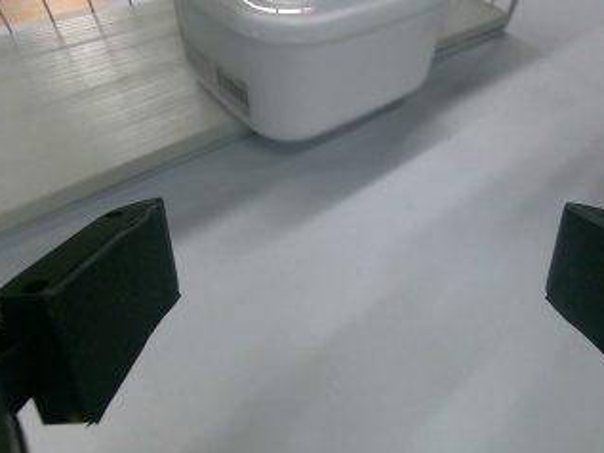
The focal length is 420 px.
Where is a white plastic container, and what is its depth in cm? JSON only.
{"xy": [303, 61], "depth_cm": 16.5}
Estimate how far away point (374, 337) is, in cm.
16.1
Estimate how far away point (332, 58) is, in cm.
17.1
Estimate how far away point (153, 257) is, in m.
0.076
